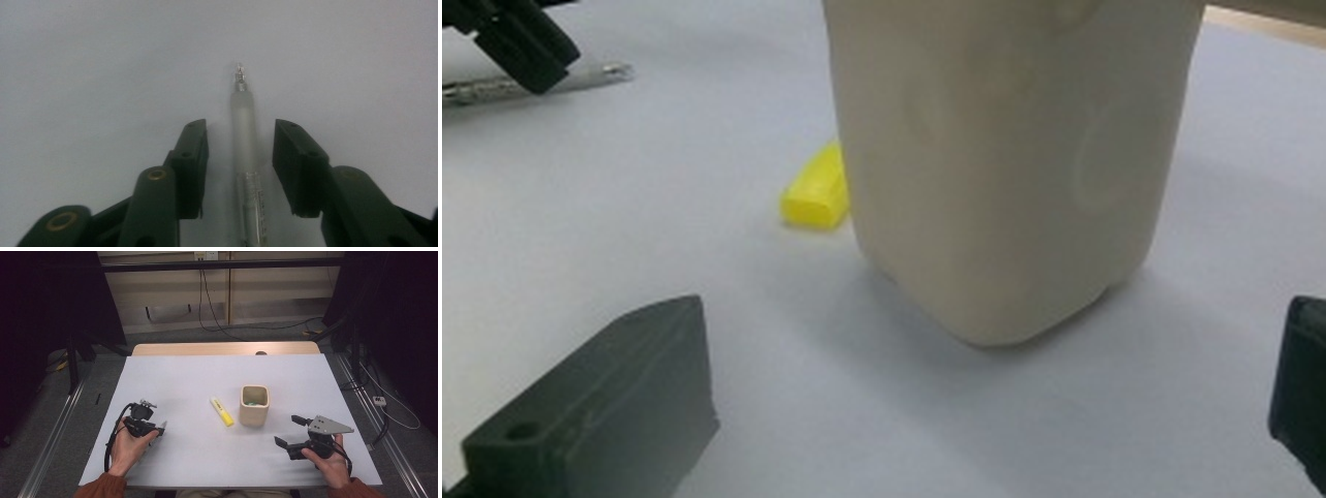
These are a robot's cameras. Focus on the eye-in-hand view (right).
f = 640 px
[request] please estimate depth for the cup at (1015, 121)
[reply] 14 cm
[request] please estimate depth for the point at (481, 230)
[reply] 27 cm
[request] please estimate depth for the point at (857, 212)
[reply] 20 cm
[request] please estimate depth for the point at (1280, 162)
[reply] 26 cm
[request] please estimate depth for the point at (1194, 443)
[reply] 16 cm
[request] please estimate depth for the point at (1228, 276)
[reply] 21 cm
